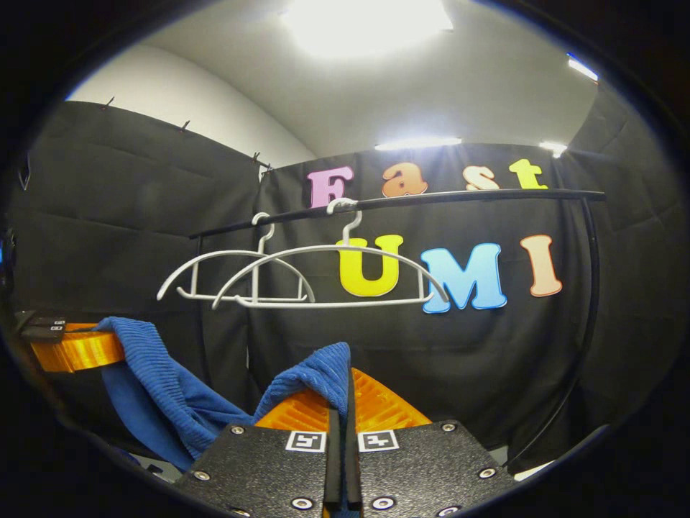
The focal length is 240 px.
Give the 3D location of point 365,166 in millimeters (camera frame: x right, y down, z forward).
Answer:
(112, -569, 1160)

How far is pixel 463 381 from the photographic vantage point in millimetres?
684

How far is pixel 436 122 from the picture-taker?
6.664 ft

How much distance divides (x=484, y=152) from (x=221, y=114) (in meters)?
1.966

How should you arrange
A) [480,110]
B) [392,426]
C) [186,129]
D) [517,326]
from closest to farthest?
[392,426]
[517,326]
[186,129]
[480,110]

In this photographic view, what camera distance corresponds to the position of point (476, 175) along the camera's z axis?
0.946m

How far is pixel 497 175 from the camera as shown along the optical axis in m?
0.906

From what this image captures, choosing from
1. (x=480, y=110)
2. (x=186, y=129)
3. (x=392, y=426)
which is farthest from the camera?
(x=480, y=110)

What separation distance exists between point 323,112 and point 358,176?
5.078ft

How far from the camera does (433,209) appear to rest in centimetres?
98.2

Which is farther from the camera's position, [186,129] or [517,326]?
[186,129]

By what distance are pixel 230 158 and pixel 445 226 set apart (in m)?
1.269

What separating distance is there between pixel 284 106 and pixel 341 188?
1.639 meters

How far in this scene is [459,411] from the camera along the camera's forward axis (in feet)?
2.115

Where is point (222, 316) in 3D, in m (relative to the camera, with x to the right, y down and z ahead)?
(-0.571, 0.303, 0.936)

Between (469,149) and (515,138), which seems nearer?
(469,149)

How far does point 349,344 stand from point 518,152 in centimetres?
144.1

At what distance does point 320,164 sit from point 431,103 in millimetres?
1654

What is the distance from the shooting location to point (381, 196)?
3.560 feet

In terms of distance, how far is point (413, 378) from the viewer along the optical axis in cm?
74.5

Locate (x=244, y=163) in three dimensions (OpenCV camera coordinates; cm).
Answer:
(-63.6, -68.9, 125.0)

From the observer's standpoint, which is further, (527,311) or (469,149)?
(469,149)

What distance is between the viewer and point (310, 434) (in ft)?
0.202
